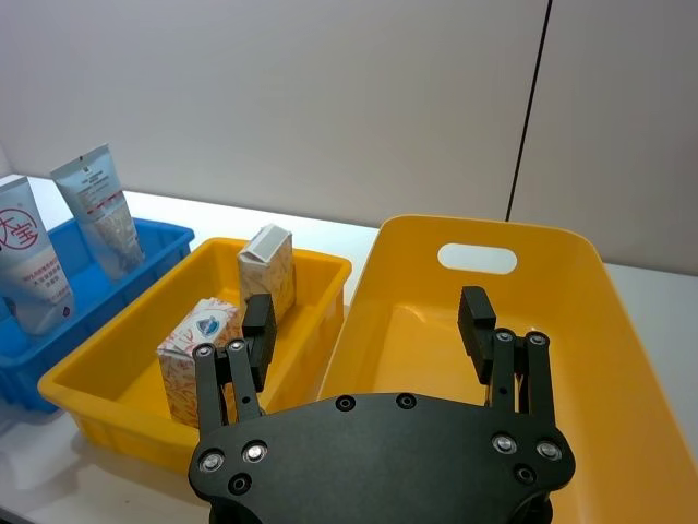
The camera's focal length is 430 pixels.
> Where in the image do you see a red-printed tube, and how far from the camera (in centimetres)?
(33,268), 39.6cm
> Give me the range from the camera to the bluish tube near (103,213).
Roughly 46.5cm from the viewpoint.
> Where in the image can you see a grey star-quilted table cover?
I can't tell, because I don't see any grey star-quilted table cover.
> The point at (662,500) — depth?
Depth: 24.4cm.
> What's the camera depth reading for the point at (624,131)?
It's roughly 51.4cm from the lens.
